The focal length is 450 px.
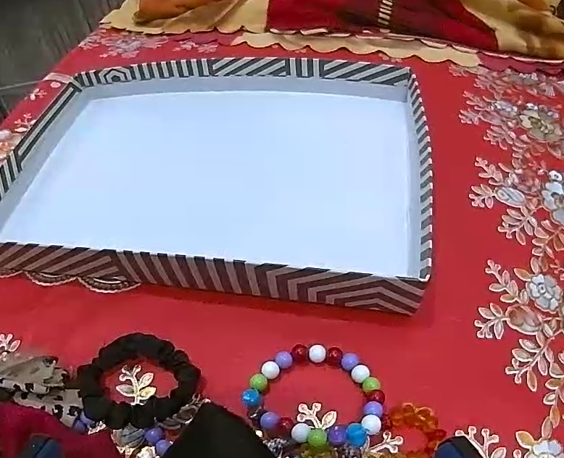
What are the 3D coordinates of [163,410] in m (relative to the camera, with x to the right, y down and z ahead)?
(-0.059, 0.090, 0.206)

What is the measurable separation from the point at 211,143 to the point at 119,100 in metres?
0.14

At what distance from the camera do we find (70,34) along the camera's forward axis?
88.9cm

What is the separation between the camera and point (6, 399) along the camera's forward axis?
8.12 inches

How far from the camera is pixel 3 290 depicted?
0.28 meters

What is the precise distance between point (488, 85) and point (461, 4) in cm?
14.5

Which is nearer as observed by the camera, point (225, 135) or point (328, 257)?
point (328, 257)

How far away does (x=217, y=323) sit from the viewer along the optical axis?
25.6 centimetres

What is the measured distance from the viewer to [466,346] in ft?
0.78

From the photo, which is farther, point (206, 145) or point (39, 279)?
point (206, 145)

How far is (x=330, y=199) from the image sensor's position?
0.31 metres

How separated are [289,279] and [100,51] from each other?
0.47m

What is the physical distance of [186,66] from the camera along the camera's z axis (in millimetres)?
403

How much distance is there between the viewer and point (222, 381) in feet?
0.76

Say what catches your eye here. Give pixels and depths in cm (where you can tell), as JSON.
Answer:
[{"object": "black scrunchie", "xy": [141, 387], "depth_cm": 23.0}, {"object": "orange bead ring", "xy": [413, 429]}, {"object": "beaded bracelet", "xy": [315, 390]}]

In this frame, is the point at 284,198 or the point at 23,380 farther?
the point at 284,198

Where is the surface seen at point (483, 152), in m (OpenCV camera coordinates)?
(0.169, -0.070, 0.349)

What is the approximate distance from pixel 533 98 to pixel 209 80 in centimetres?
33.3
